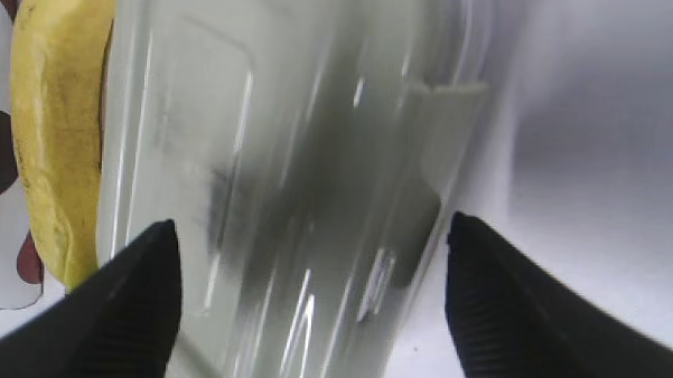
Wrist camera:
- the banana near (66, 10) position wrt fingertips: Left: 3.9 inches; up: 1.1 inches; forward: 5.4 inches
